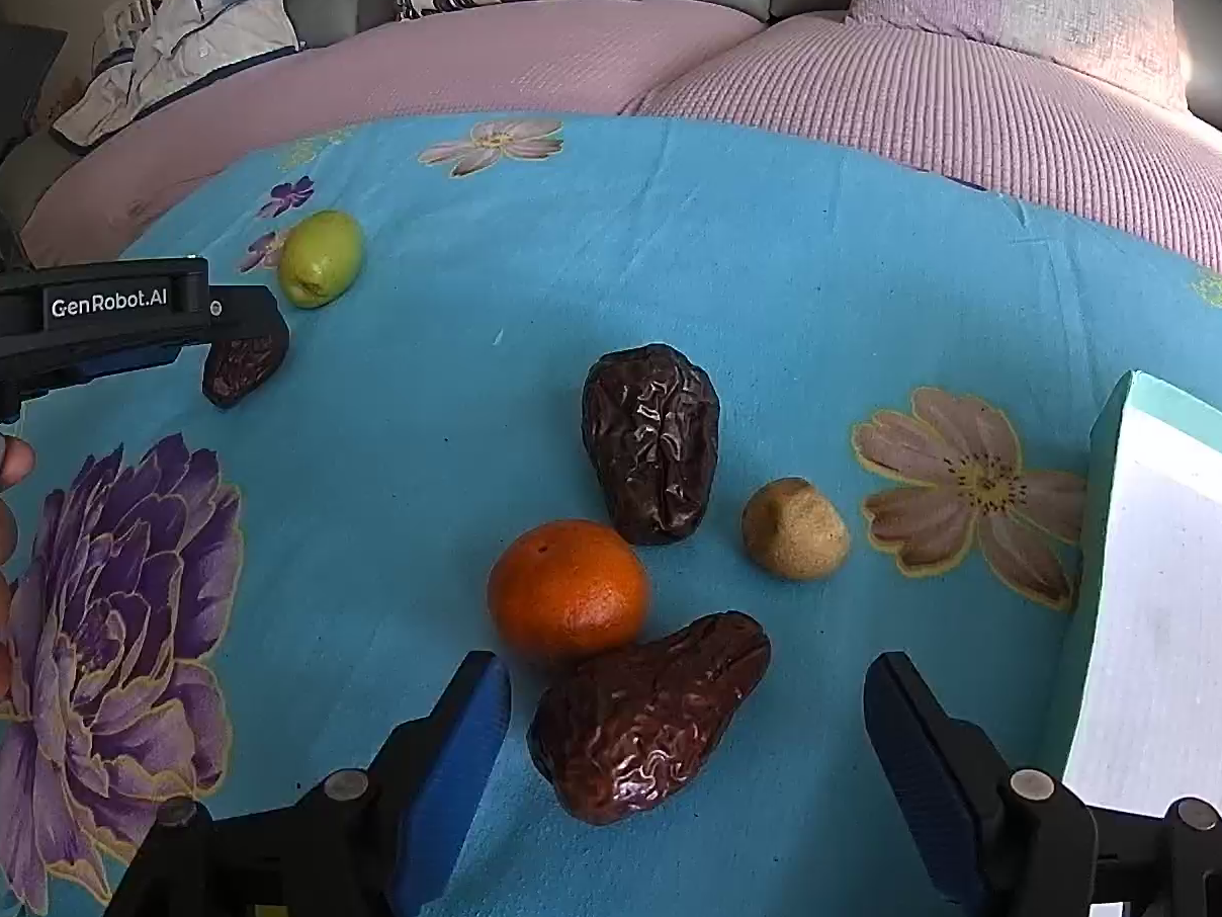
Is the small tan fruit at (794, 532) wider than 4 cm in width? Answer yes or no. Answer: no
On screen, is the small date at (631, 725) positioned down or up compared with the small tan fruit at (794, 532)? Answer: down
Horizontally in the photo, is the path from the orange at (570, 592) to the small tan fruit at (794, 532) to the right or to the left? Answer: right
